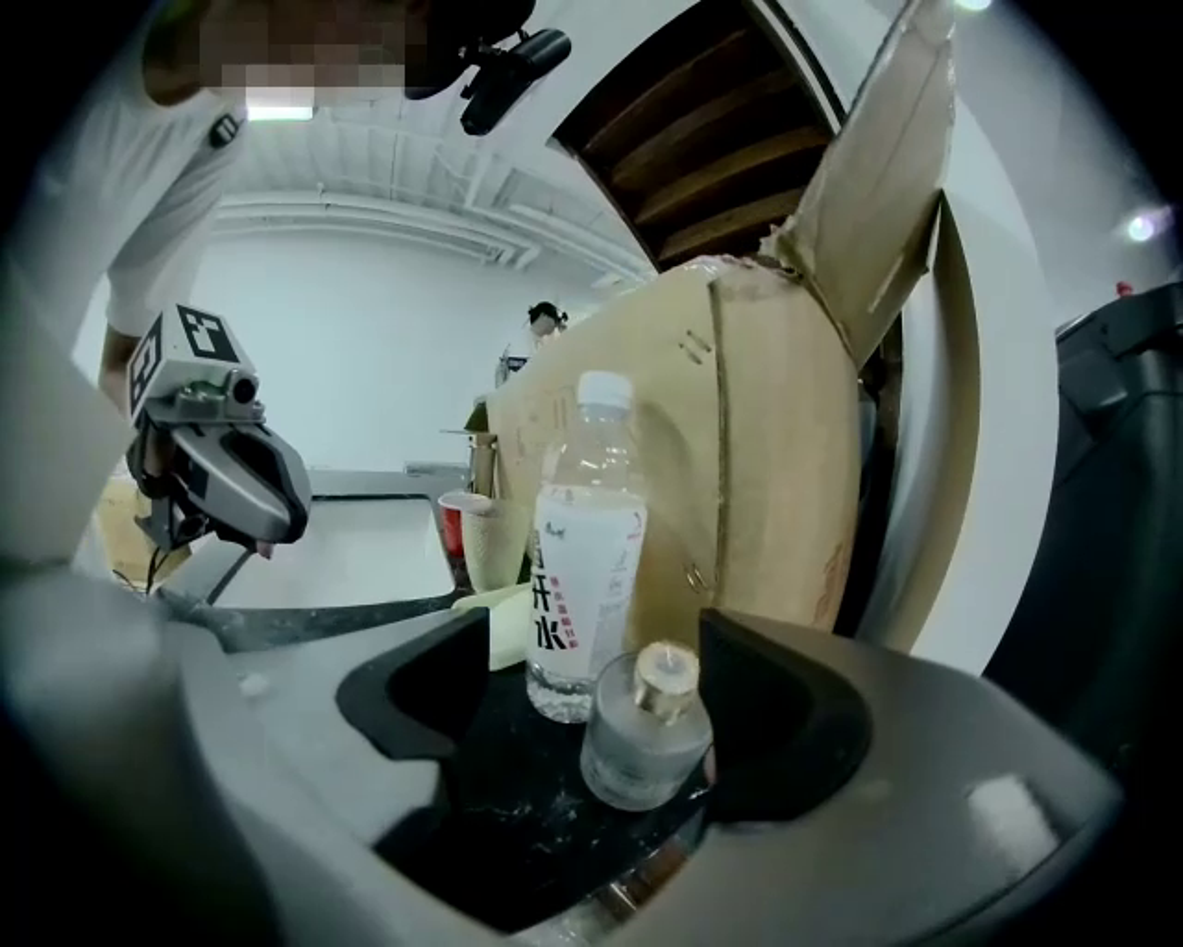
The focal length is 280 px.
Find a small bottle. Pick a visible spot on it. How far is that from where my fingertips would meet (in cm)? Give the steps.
Where the fingertips would meet: pixel (574, 605), depth ≈ 10.7 cm
Small bottle: pixel (588, 515), depth ≈ 12.9 cm
Forward = object depth − fingertip depth = 12.9 − 10.7 = 2.2 cm
Right of the fingertips ≈ 0.5 cm
Down from the fingertips ≈ -3.4 cm
Total distance = √(forward² + right² + down²) = √(2.2² + 0.5² + (-3.4)²) = 4.1 cm
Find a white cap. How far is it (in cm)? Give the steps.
Position in the image: (610, 389)
Opposite edges: (579, 387), (633, 391)
Span in pixels = √((633 − 579)² + (391 − 387)²) = 54 px
Actual span ≈ 2.8 cm
Distance = focal length × actual span ÷ span in pixels = 280 × 2.8 ÷ 54 = 14.5 cm
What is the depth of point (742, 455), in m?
0.12
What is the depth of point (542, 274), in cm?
240.9
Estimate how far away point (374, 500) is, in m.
0.56
